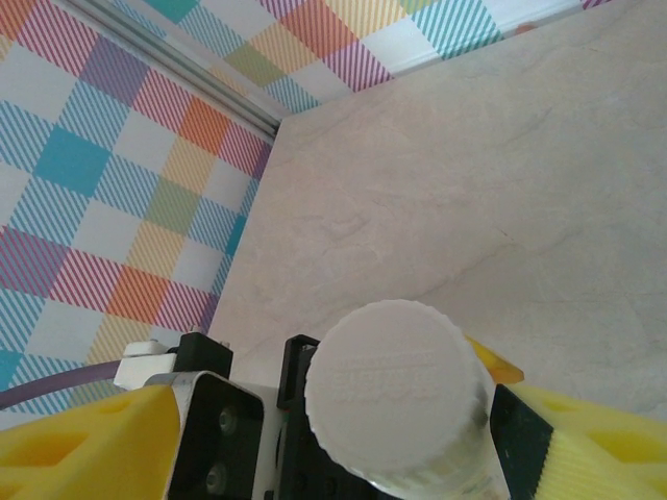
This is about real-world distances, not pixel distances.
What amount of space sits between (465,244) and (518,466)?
1.213 feet

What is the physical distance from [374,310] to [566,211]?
13.31 inches

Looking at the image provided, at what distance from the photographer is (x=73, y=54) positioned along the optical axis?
656mm

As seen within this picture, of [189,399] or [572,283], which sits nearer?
[189,399]

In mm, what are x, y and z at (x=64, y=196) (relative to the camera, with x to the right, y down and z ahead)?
(-426, -89, 654)

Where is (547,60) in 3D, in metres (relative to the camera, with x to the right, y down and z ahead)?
(0.237, -0.206, 0.439)

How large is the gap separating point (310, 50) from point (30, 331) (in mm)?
617

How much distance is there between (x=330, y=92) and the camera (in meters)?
0.721

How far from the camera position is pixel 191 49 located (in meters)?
0.723

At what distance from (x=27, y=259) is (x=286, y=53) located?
518 mm

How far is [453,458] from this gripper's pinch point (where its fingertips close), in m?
0.027

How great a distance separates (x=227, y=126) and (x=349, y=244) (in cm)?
44.4

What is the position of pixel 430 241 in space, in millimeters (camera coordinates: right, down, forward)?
(116, -12, 466)

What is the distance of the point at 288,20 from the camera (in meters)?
0.589

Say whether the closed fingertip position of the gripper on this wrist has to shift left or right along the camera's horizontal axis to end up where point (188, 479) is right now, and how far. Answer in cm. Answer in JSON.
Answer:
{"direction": "left", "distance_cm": 4.3}

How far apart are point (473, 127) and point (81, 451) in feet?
1.635

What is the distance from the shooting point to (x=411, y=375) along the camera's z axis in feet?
0.305

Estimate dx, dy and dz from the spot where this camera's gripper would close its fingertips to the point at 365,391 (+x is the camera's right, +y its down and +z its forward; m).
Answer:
(0.007, -0.003, 0.002)

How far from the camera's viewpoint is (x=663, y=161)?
0.328 meters

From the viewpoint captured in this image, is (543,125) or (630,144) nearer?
(630,144)

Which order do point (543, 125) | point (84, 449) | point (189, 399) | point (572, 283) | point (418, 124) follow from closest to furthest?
point (84, 449) < point (189, 399) < point (572, 283) < point (543, 125) < point (418, 124)

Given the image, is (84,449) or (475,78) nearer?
(84,449)

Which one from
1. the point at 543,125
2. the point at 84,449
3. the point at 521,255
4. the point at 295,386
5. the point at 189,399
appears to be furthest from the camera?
the point at 543,125

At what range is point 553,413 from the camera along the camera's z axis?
0.244ft

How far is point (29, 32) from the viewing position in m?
0.617

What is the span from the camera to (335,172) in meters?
0.644

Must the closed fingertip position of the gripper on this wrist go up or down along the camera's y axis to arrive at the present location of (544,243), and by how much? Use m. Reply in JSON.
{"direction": "up", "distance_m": 0.043}
